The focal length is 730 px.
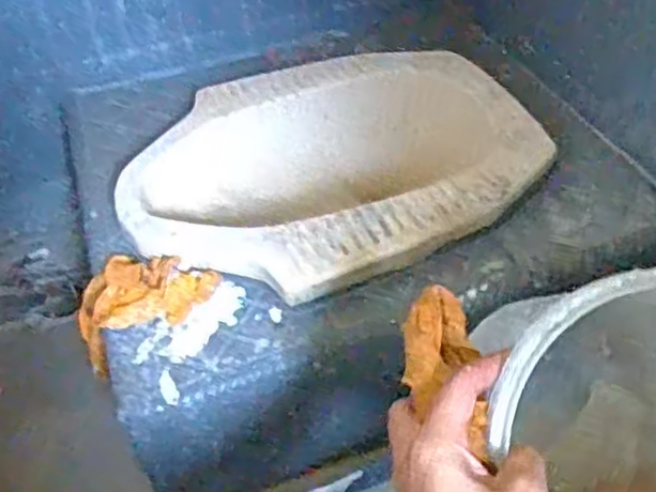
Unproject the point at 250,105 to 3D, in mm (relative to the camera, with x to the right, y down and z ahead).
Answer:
(-100, -182, 938)

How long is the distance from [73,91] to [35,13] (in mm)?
117

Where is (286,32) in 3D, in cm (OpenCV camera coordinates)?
(-6.5, -33.1, 112.5)

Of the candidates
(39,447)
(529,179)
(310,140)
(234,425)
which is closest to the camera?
(234,425)

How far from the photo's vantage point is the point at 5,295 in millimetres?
1070

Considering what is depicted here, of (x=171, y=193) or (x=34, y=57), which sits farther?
(x=34, y=57)

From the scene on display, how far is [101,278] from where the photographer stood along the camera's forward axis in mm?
786

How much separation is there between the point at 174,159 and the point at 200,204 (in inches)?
2.49

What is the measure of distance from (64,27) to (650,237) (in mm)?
804

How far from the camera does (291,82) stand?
95.5 cm

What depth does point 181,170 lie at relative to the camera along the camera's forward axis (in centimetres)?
86.4

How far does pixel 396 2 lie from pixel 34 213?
0.638 metres

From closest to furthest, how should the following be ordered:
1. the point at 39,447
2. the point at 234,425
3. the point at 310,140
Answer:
1. the point at 234,425
2. the point at 310,140
3. the point at 39,447

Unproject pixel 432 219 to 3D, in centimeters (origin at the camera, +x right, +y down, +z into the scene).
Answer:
(10.9, -2.7, 75.3)

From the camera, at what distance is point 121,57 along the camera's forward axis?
1052 mm

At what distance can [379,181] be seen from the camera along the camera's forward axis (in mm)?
986

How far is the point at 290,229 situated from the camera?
29.99 inches

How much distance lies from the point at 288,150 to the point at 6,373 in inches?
19.95

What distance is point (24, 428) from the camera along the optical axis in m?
1.026

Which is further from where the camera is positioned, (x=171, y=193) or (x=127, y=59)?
(x=127, y=59)

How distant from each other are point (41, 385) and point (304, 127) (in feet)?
1.739

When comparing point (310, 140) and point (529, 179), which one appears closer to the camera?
point (529, 179)

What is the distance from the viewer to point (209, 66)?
1116 millimetres
